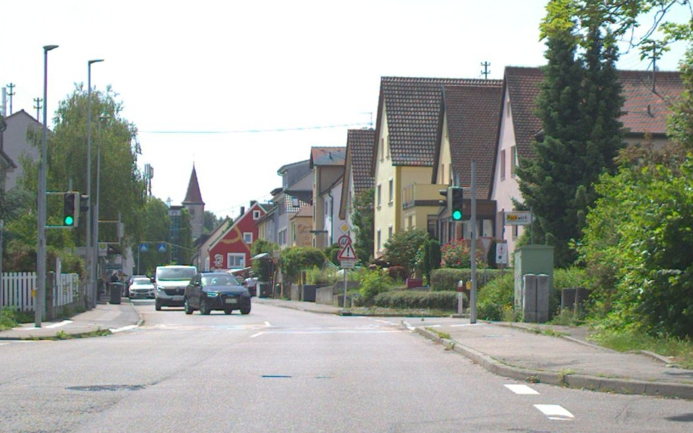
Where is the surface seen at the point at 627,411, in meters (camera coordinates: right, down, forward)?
(2.63, 1.82, 19.56)

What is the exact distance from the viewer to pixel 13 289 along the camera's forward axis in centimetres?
6117

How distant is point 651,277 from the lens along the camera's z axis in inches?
1243

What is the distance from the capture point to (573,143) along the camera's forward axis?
3149 inches

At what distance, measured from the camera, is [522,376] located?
24.6 metres

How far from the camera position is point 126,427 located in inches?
673

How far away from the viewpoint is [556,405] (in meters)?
20.4

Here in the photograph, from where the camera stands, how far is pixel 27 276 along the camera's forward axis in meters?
61.1

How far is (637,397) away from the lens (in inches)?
842

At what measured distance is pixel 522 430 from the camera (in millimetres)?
17589
